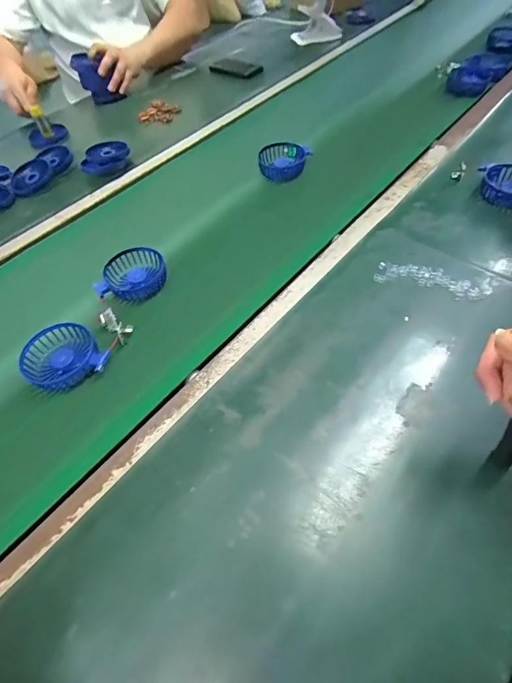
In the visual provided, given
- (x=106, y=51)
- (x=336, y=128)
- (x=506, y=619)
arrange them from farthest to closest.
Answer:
1. (x=336, y=128)
2. (x=106, y=51)
3. (x=506, y=619)

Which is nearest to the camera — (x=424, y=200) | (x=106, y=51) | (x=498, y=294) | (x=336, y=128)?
(x=498, y=294)

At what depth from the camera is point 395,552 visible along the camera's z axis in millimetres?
335

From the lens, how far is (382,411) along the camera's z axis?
0.410 meters

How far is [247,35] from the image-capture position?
111.8 centimetres

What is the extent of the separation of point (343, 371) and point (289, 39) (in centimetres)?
109.6

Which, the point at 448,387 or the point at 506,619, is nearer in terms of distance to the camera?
the point at 506,619

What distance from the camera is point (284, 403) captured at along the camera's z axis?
0.416 metres

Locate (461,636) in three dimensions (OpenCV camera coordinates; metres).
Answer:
(0.168, 0.241, 0.301)

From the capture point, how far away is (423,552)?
0.332m

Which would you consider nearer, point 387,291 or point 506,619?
point 506,619

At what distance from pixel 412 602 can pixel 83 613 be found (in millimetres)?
284

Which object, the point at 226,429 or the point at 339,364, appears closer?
the point at 226,429

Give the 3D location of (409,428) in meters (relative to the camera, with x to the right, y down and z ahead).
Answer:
(0.165, 0.094, 0.397)

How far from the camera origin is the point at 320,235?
1.450m

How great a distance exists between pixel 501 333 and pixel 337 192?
45.04 inches

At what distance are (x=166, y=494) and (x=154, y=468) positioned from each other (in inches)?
1.13

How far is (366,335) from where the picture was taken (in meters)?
0.459

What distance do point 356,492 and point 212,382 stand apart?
0.649ft

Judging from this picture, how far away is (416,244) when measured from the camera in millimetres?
547

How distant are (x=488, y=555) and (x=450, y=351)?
219 mm

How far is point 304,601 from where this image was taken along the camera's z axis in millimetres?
323

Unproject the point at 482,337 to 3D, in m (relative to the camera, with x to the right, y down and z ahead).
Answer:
(0.282, -0.005, 0.458)
